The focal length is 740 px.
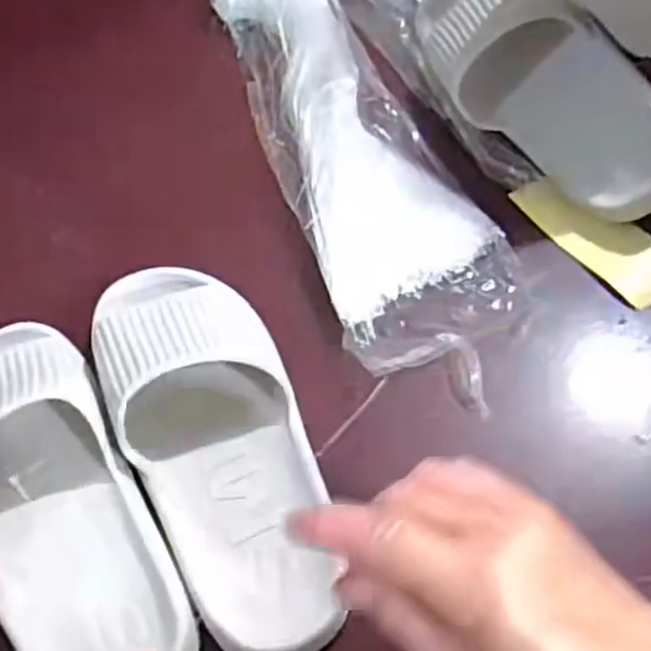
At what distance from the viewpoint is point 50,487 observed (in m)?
0.426

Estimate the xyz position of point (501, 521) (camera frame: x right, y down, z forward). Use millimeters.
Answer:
(60, 67, 259)

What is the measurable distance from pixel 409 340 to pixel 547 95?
0.225 metres

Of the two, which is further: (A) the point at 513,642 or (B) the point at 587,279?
(B) the point at 587,279

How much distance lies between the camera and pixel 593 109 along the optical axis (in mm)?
540

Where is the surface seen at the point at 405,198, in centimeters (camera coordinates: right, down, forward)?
(5.9, -9.5, 55.2)

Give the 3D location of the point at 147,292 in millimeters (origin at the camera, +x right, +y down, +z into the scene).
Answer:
(-118, -22, 490)

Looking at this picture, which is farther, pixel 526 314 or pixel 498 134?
pixel 498 134

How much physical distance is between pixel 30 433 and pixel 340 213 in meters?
0.258

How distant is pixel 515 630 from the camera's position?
0.244 metres

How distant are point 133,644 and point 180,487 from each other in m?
0.084

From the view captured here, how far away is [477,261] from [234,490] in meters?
0.235

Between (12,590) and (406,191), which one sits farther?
(406,191)

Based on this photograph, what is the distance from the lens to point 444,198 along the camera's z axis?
0.555 meters

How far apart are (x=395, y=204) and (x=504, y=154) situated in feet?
0.356

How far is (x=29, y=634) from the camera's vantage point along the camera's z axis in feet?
1.250

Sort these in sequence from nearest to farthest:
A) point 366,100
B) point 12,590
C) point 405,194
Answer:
1. point 12,590
2. point 405,194
3. point 366,100

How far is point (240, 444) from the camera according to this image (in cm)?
44.5

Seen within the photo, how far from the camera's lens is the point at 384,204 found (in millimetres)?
547

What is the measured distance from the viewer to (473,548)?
0.251 m

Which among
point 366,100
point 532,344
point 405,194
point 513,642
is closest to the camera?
point 513,642

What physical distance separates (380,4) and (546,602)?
605 millimetres

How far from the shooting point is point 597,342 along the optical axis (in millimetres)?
497
